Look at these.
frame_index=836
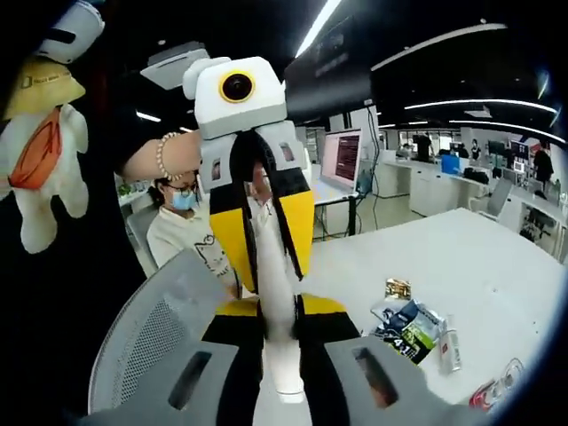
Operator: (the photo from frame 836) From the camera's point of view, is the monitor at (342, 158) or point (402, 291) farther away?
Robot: the monitor at (342, 158)
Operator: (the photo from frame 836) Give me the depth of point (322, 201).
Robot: about 25.2 inches
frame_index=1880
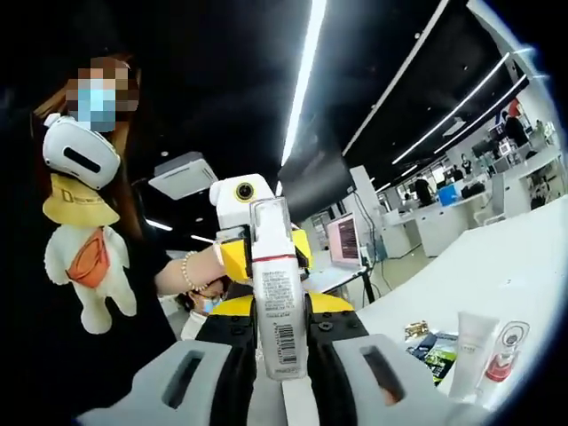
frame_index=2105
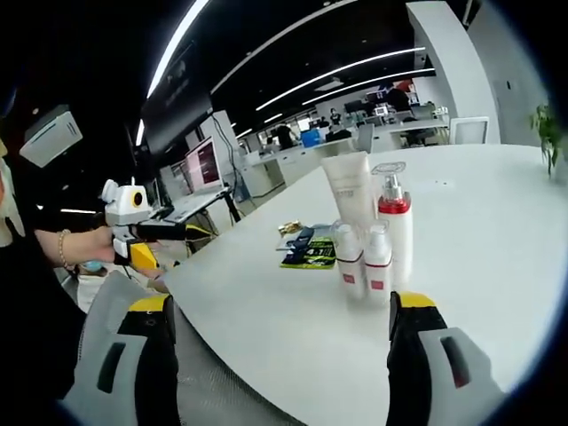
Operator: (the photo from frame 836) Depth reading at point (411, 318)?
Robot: about 10.0 inches
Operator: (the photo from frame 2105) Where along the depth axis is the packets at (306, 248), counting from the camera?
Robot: about 15.7 inches
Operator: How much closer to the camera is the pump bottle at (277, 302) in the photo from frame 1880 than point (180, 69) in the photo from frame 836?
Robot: 65.1 inches
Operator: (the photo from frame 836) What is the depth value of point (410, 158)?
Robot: about 141.9 inches
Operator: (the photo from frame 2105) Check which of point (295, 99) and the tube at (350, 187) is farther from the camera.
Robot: point (295, 99)
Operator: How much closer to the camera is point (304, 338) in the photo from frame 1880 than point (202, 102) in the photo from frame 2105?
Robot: 18.3 inches
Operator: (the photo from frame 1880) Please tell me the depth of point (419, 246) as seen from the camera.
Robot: about 122.7 inches
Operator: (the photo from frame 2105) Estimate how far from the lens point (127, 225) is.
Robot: about 8.8 inches
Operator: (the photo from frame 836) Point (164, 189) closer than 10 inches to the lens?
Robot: no
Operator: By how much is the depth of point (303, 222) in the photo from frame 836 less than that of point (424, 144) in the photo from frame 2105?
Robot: 93.3 inches
